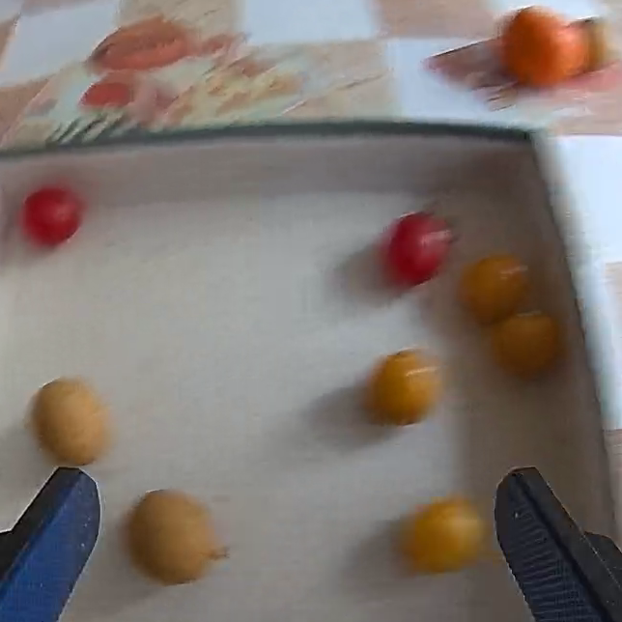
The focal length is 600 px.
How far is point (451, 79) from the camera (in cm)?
24.4
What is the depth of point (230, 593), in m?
0.159
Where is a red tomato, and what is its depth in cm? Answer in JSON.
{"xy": [52, 214], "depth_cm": 20.3}
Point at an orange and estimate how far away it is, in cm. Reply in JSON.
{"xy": [493, 288], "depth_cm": 18.1}
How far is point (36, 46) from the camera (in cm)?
27.1
